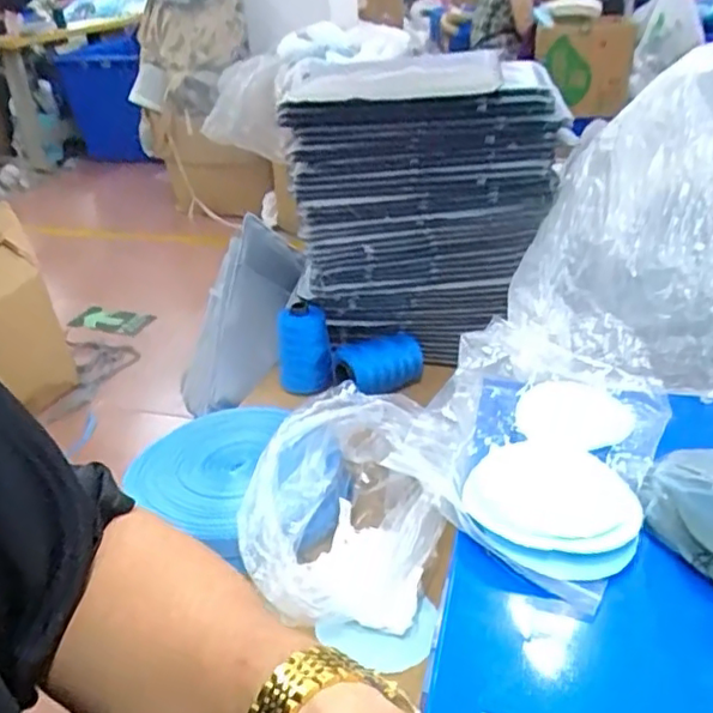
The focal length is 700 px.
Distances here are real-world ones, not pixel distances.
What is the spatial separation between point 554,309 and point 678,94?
23.9 cm

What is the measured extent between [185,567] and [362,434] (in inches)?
15.28

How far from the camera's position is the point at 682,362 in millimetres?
701

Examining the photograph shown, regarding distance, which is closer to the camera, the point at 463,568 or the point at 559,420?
the point at 463,568

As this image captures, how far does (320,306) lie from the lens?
0.907 metres

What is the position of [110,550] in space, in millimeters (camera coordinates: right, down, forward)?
(-117, 93, 336)

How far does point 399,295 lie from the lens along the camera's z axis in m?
0.893

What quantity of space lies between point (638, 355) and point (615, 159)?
0.681 feet

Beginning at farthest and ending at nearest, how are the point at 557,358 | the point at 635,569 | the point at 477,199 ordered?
the point at 477,199 → the point at 557,358 → the point at 635,569

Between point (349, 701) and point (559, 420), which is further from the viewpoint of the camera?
point (559, 420)

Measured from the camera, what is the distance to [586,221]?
0.746 m

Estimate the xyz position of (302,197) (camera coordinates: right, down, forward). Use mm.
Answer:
(-65, -194, 853)

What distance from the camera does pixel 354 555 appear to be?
0.646 metres

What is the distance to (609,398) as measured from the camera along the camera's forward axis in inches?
26.16

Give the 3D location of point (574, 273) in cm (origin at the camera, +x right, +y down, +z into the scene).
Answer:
(23.3, -8.8, 74.2)

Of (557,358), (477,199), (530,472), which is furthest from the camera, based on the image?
(477,199)

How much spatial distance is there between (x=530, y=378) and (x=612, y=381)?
0.261ft

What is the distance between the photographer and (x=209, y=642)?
0.270 meters

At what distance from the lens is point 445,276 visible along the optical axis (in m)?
0.874

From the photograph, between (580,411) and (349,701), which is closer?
(349,701)

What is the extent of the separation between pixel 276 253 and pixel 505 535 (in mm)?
683

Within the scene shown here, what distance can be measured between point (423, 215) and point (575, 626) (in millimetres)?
525

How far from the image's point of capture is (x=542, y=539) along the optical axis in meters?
0.491
